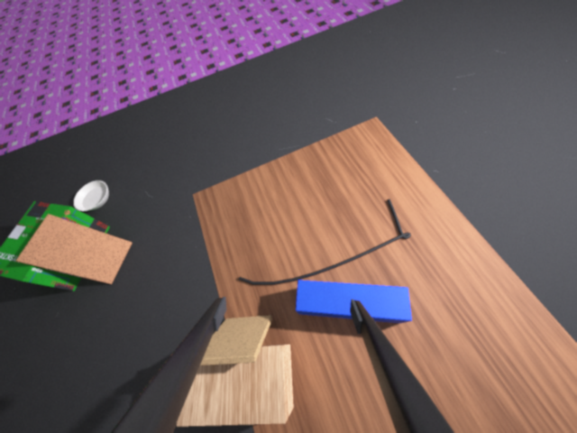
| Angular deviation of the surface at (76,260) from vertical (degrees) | 38 |
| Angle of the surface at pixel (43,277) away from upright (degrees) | 0 |
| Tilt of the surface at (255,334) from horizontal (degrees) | 63 |
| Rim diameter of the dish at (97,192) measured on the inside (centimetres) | 5 |
